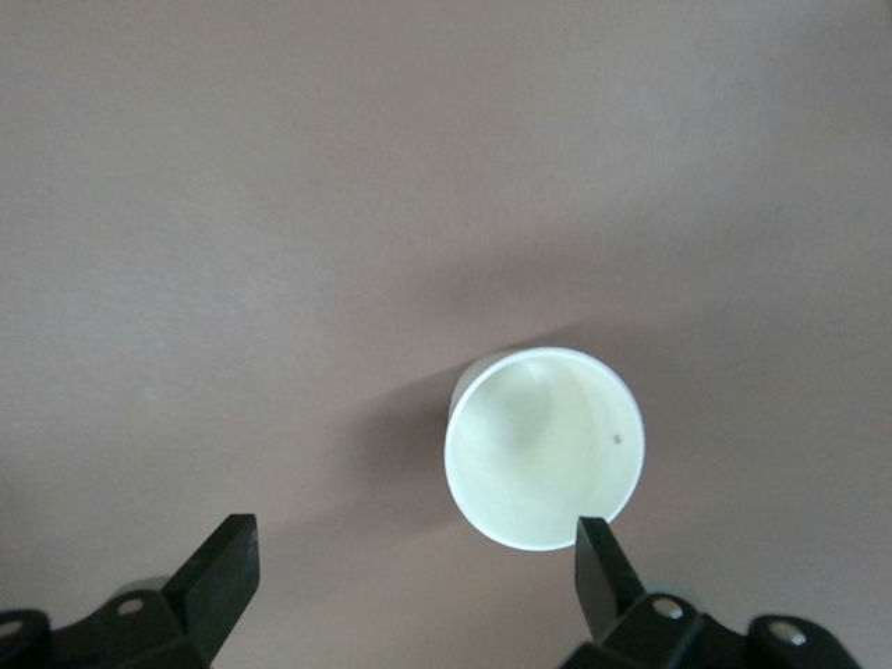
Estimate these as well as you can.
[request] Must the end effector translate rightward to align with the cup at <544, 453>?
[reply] Yes.
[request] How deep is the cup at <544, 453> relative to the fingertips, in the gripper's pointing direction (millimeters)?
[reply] Approximately 102 millimetres.
